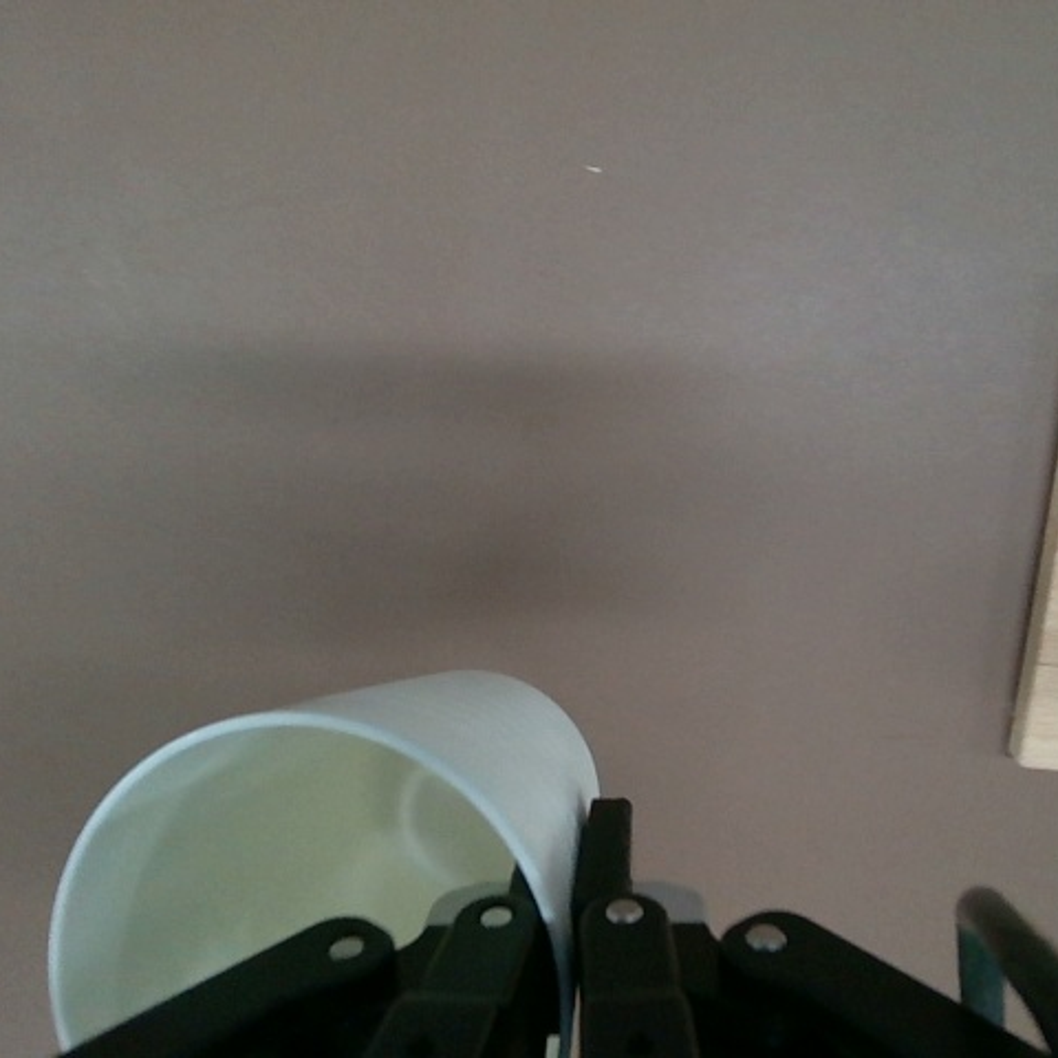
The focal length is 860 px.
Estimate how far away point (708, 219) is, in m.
0.387
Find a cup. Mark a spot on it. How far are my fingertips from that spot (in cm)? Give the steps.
Where the fingertips would meet: pixel (579, 843), depth ≈ 16.4 cm
Cup: pixel (369, 803), depth ≈ 20.3 cm
Forward = object depth - fingertip depth = 20.3 - 16.4 = 3.9 cm
Right of the fingertips ≈ -5.3 cm
Down from the fingertips ≈ 0.5 cm
Total distance = √(forward² + right² + down²) = √(3.9² + (-5.3)² + 0.5²) = 6.6 cm
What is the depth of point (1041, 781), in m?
0.437
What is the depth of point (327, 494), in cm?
42.3
